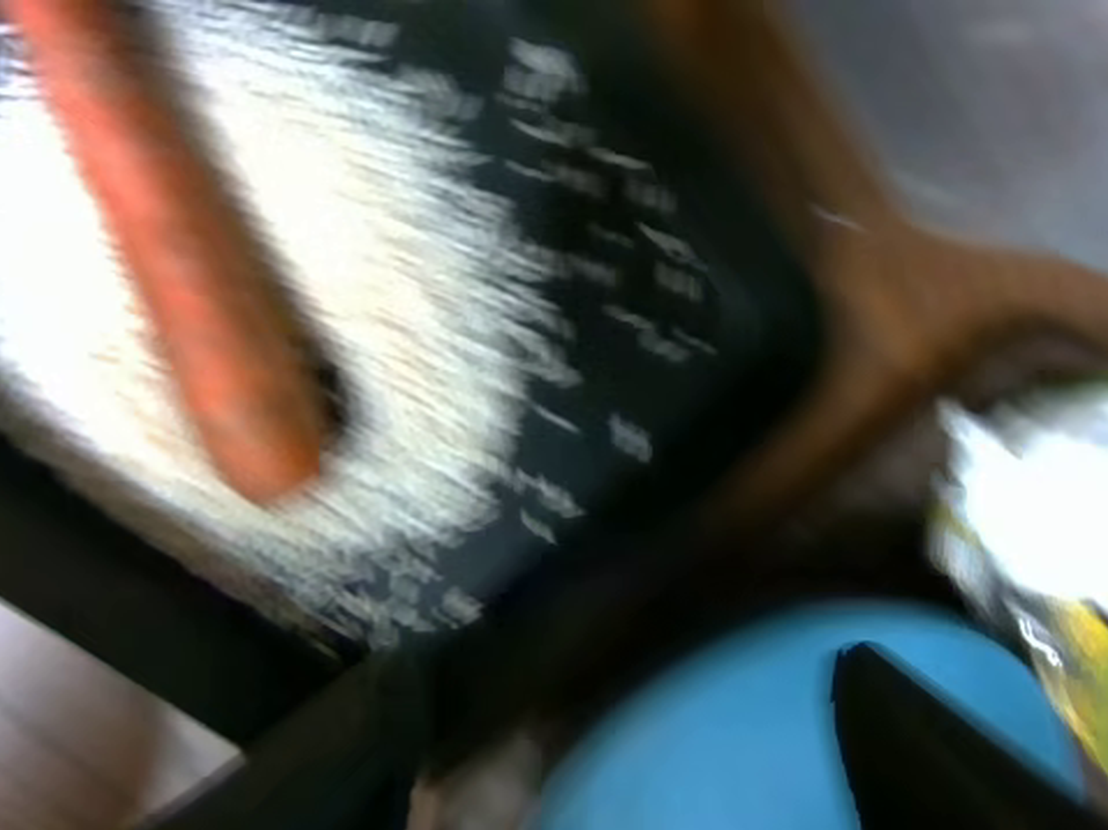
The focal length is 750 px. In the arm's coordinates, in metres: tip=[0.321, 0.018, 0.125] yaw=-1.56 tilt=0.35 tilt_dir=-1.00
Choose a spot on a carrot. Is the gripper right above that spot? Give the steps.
Carrot: pixel (176, 223)
Spot straight below the gripper: (484, 415)
Offset right in the picture: about -0.067 m
Offset up in the picture: about 0.054 m
Picture right, in the arm's axes = (cos(yaw), sin(yaw)) = (cos(-1.56), sin(-1.56)) = (0.011, -1.000)
Picture up, in the arm's axes = (-sin(yaw), cos(yaw)) = (1.000, 0.011)
Move = offset right * picture right + offset up * picture up = -0.067 * (0.011, -1.000) + 0.054 * (1.000, 0.011) = (0.053, 0.068) m
Goal = tip + move = (0.321, 0.018) + (0.053, 0.068) = (0.374, 0.086) m
Distance to move = sqrt(0.053^2 + 0.068^2) = 0.086 m
Lined up (within 0.02 m)? 0.086 >= 0.02, so no
